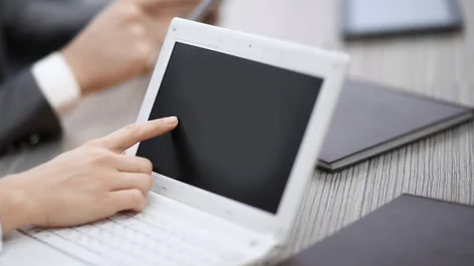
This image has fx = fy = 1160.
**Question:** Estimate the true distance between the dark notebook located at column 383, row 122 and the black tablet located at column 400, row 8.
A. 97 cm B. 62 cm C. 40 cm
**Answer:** C

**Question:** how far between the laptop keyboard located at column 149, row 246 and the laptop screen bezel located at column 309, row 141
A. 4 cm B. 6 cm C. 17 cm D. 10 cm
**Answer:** C

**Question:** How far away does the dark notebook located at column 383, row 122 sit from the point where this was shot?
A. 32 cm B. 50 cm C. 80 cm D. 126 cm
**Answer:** D

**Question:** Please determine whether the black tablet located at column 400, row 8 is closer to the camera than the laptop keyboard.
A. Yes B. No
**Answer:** B

